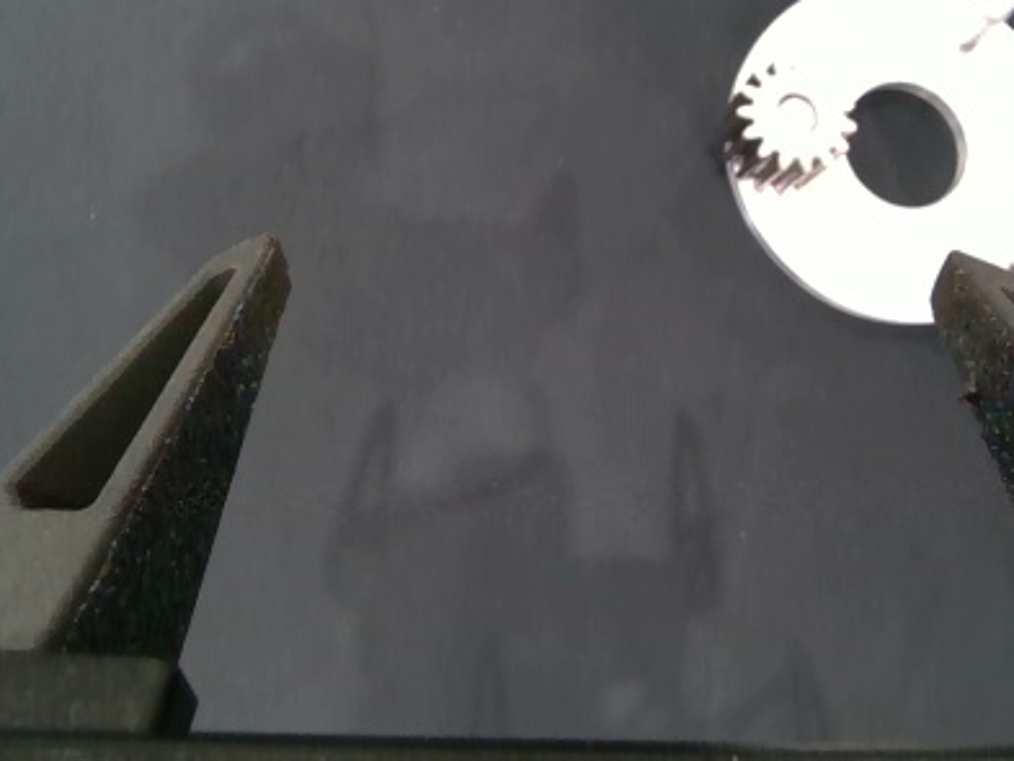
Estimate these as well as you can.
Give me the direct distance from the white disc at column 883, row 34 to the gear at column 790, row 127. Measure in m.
About 0.079 metres.
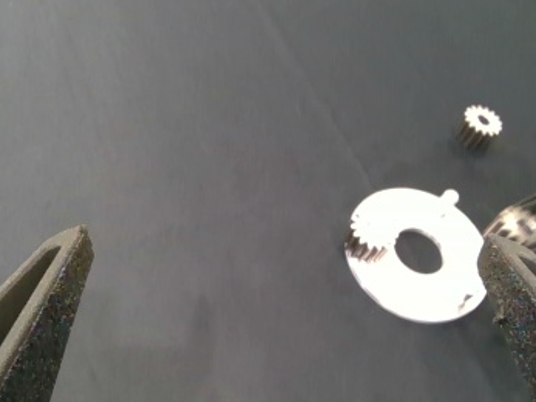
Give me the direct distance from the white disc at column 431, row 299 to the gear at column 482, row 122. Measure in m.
About 0.237 metres.
